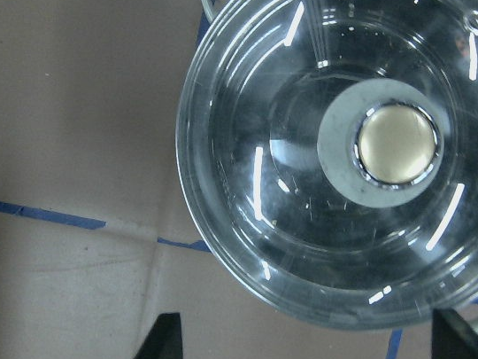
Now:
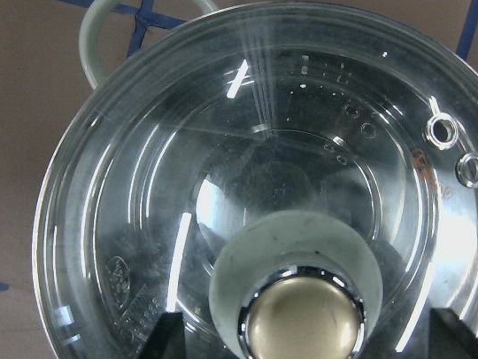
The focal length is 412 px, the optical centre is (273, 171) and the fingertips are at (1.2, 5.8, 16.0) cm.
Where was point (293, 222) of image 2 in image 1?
[374, 87]
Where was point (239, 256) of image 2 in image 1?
[339, 114]
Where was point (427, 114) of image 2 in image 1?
[460, 17]
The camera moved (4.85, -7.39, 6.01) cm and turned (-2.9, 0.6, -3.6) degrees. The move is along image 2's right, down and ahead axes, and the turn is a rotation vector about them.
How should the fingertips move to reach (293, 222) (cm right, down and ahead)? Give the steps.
Match in image 1: (374, 87)
Lens distortion: small
Corrected for the turn = (374, 87) rotated by (2.9, -0.6, 3.6) degrees = (376, 72)
Parallax in y = 72 - 222 = -150 px
Pixels from centre = 72 - 171 = -99 px
Depth = (focal length * move down - pixels from centre * move ahead) / parallax = (412 * (-7.39) - (-99) * 6.01) / (-150) = (-3044.68 - (-594.99)) / (-150) = -2449.69 / (-150) = 16.3 cm
Right of the camera = (x - centre x) * depth / focal length = (293 - 273) * 16.3 / 412 = 0.8 cm
Down from the camera = (y - centre y) * depth / focal length = (222 - 171) * 16.3 / 412 = 2.0 cm
Offset = (right, down, depth) - fingertips = (0.8, 2.0, 16.3) - (1.2, 5.8, 16.0) = (-0.4, -3.8, 0.3) cm
Between the fingers? no
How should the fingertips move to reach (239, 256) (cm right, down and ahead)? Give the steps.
Match in image 1: (339, 114)
Lens distortion: small
Corrected for the turn = (339, 114) rotated by (2.9, -0.6, 3.6) degrees = (339, 97)
Parallax in y = 97 - 256 = -159 px
Pixels from centre = 97 - 171 = -74 px
Depth = (focal length * move down - pixels from centre * move ahead) / parallax = (412 * (-7.39) - (-74) * 6.01) / (-159) = (-3044.68 - (-444.74)) / (-159) = -2599.94 / (-159) = 16.4 cm
Right of the camera = (x - centre x) * depth / focal length = (239 - 273) * 16.4 / 412 = -1.4 cm
Down from the camera = (y - centre y) * depth / focal length = (256 - 171) * 16.4 / 412 = 3.4 cm
Offset = (right, down, depth) - fingertips = (-1.4, 3.4, 16.4) - (1.2, 5.8, 16.0) = (-2.6, -2.4, 0.4) cm
Between the fingers? no
